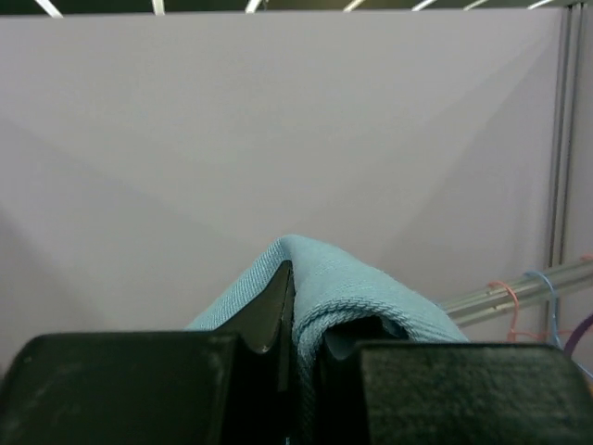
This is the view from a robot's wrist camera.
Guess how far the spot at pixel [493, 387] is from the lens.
0.030 m.
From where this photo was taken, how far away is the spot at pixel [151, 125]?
0.606 m.
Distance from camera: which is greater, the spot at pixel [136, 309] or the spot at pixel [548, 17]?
The spot at pixel [548, 17].
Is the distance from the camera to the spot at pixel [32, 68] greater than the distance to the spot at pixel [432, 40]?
No.
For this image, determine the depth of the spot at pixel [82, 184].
0.596 m.
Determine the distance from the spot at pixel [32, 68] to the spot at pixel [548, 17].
0.992 m.
